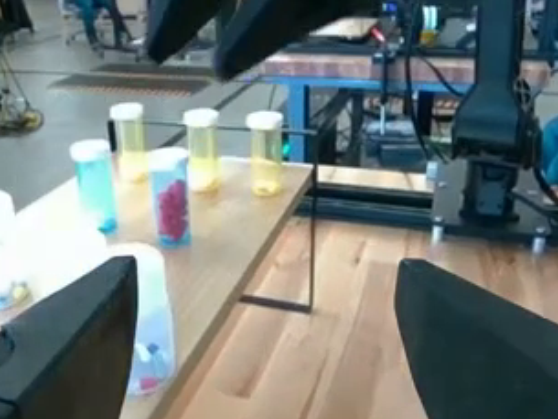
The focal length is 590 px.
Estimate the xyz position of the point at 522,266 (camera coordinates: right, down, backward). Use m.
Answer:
(0.254, 0.059, -0.651)

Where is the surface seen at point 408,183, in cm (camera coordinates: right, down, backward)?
(17.4, -3.6, -82.2)

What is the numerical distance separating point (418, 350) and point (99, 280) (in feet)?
0.174

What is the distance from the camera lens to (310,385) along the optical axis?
1.585 ft

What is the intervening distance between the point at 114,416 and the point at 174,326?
22.6 cm

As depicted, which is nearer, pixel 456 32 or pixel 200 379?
pixel 200 379

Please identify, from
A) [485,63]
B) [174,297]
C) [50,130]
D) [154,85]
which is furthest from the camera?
[154,85]

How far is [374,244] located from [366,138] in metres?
2.089

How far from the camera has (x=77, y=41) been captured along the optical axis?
5277 millimetres

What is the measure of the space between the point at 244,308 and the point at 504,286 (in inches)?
10.23

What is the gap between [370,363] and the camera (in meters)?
0.507

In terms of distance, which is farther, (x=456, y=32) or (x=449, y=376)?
(x=456, y=32)

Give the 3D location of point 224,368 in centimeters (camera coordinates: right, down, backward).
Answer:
(-4.7, 13.3, -50.0)

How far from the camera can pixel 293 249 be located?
686 millimetres

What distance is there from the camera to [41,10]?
4.818 meters

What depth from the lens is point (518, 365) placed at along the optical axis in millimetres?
75

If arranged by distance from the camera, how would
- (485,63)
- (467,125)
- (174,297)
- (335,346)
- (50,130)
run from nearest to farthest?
(174,297)
(335,346)
(485,63)
(467,125)
(50,130)

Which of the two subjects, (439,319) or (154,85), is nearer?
(439,319)

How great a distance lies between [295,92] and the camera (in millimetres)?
1780

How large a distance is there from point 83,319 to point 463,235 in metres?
0.670

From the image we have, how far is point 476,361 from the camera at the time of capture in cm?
8.4

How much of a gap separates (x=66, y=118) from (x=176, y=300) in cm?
395.3

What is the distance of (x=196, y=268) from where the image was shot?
364mm
